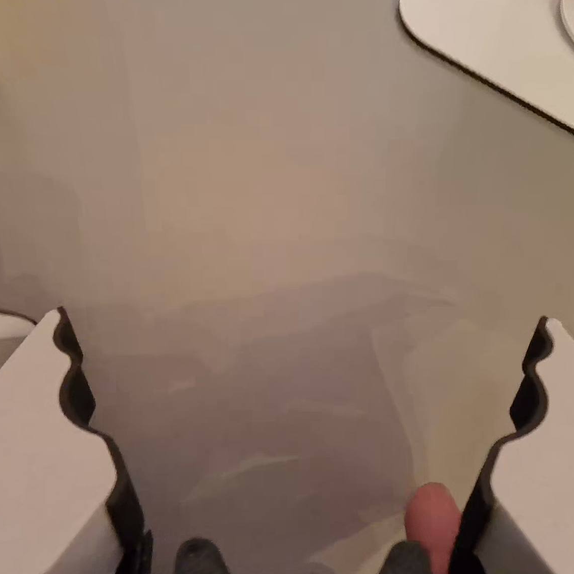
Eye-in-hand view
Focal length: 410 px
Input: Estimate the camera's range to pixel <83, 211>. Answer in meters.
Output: Maybe 0.176 meters.
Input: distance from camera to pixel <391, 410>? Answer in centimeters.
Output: About 14.8 centimeters.
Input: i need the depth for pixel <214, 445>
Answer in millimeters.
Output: Around 140 millimeters.
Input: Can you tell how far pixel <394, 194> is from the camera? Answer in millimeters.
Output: 188 millimeters, roughly.
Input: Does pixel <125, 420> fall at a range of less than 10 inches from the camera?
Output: yep
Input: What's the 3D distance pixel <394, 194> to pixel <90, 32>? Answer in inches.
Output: Straight line: 6.5 inches.
